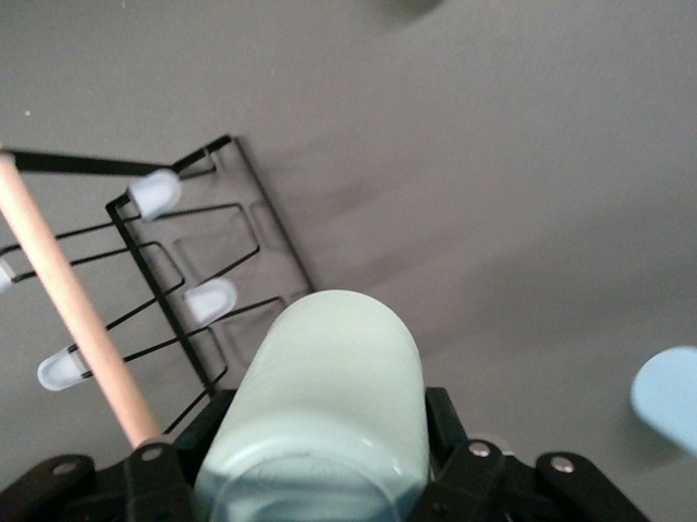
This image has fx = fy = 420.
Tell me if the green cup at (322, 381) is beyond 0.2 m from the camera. no
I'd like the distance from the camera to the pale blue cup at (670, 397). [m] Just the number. 0.356
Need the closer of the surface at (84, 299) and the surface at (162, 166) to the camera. surface at (84, 299)
